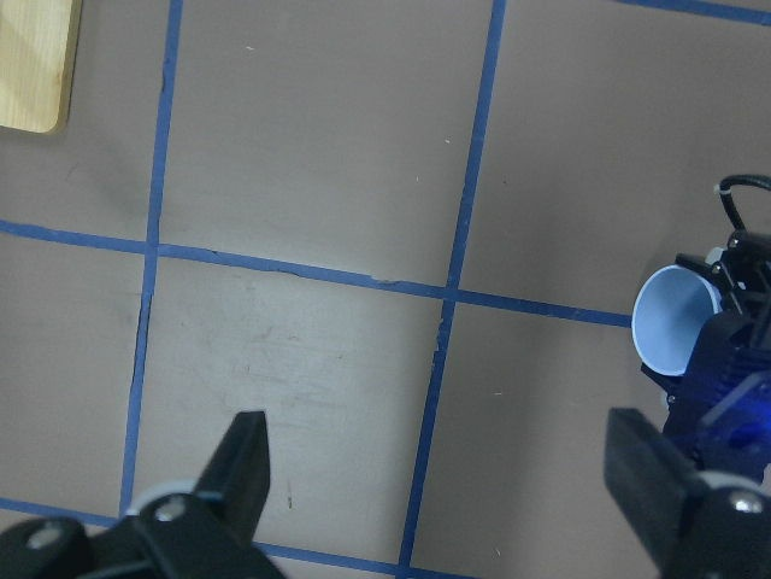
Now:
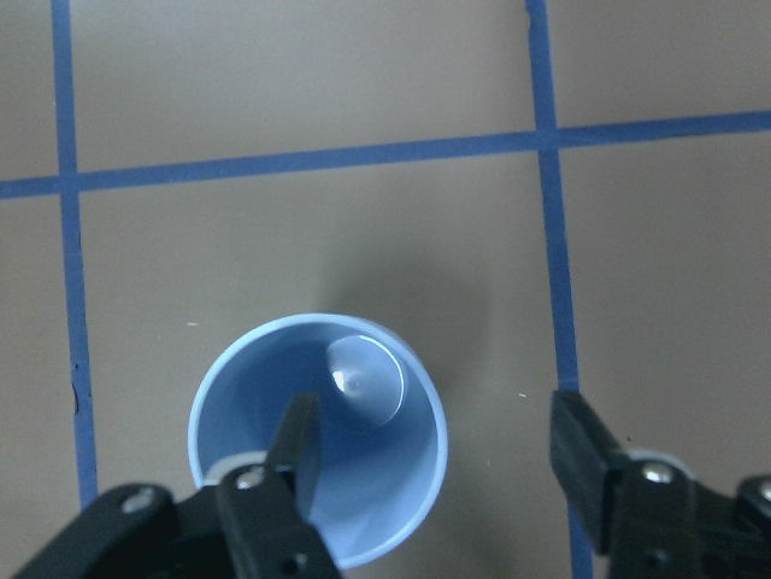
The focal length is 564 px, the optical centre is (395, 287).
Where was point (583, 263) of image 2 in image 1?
[506, 66]
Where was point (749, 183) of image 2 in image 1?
[621, 39]
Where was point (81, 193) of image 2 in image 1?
out of view
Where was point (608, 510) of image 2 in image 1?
on the gripper
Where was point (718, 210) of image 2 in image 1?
[597, 52]
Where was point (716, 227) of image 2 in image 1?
[593, 62]
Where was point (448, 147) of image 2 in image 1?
out of view
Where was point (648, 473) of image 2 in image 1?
on the gripper
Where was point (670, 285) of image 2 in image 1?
[555, 93]
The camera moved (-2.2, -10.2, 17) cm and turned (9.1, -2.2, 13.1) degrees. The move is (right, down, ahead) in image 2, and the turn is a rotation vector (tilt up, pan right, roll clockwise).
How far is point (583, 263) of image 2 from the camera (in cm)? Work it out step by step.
In image 1: (506, 66)
Lens distortion: small
Corrected for the turn = (506, 66) rotated by (-9.1, 2.2, -13.1) degrees = (481, 142)
Shift in y = 142 - 263 = -121 px
Pixels from centre = 142 - 287 = -145 px
Depth = (focal length * move down - pixels from centre * move ahead) / shift = (564 * (-10.2) - (-145) * 17) / (-121) = (-5752.8 - (-2465)) / (-121) = -3287.8 / (-121) = 27.2 cm
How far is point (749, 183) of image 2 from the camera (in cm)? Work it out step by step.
In image 1: (621, 39)
Lens distortion: small
Corrected for the turn = (621, 39) rotated by (-9.1, 2.2, -13.1) degrees = (582, 92)
Shift in x = 582 - 749 = -167 px
Pixels from centre = 582 - 395 = 187 px
Depth = (focal length * move right - pixels from centre * move ahead) / shift = (564 * (-2.2) - 187 * 17) / (-167) = (-1240.8 - 3179) / (-167) = -4419.8 / (-167) = 26.5 cm
